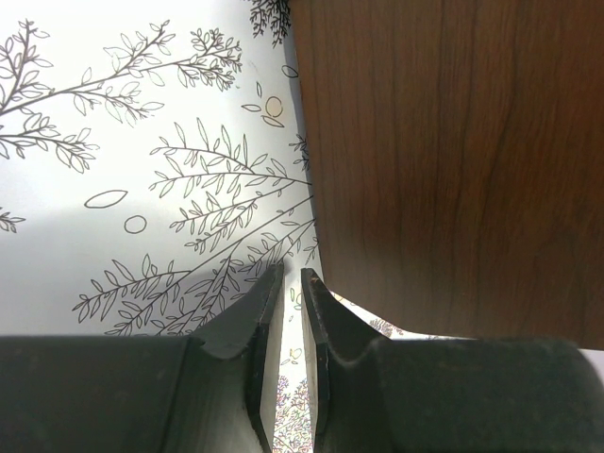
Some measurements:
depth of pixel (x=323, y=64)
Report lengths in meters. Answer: 0.118 meters.
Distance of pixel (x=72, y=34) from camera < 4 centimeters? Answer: No.
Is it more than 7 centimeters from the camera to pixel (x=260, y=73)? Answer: Yes.
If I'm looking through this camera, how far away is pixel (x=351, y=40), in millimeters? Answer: 106 millimeters.
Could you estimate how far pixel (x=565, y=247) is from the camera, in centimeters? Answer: 8.6 centimeters.
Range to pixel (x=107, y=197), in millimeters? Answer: 104 millimeters.
